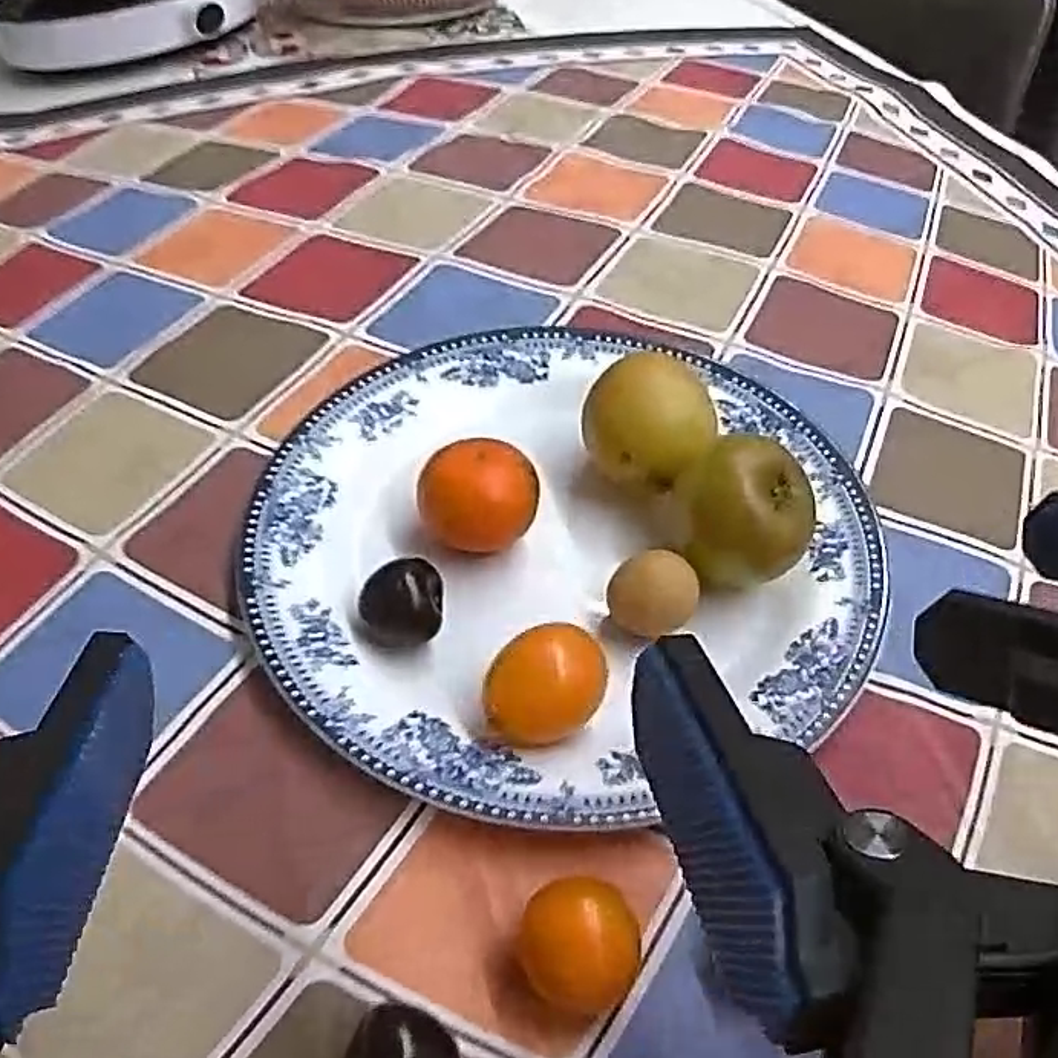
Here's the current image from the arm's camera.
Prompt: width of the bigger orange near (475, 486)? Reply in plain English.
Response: 39 mm or so.

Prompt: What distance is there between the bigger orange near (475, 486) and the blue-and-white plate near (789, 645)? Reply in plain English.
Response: roughly 111 mm

